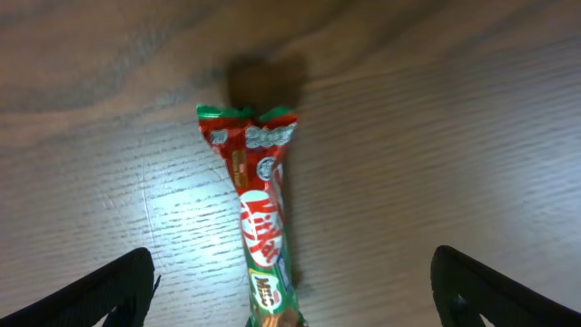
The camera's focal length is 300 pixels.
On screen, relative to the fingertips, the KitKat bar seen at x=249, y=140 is higher.
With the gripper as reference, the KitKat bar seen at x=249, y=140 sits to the left.
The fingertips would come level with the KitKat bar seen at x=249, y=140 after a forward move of 35 millimeters.
